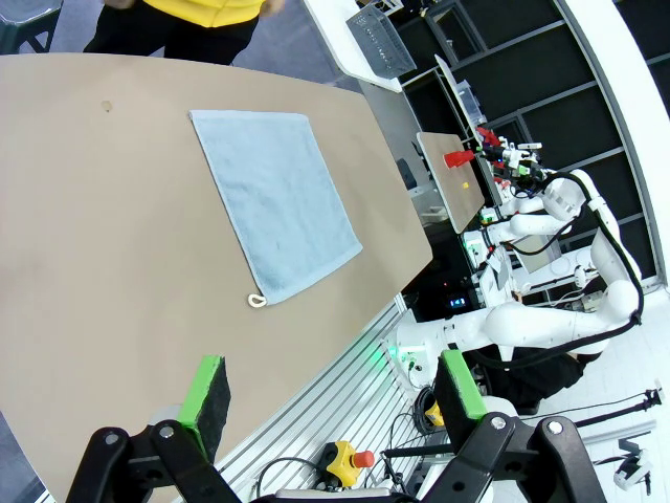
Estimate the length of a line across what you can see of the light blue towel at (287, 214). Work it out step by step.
Physical span ~ 34.7 cm
Edge pixels: (243, 111), (316, 281)
Apparent span = sqrt((316 - 243)**2 + (281 - 111)**2) = 185 px
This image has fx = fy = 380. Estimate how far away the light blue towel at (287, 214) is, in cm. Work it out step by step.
Depth = focal length * physical span / apparent span = 380 * 34.7 / 185 = 71.3 cm
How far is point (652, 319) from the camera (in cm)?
312.0
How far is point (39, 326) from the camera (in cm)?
30.0
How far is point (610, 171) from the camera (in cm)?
371.7
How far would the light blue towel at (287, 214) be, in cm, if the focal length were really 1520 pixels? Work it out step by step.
Depth = focal length * physical span / apparent span = 1520 * 34.7 / 185 = 285.1 cm
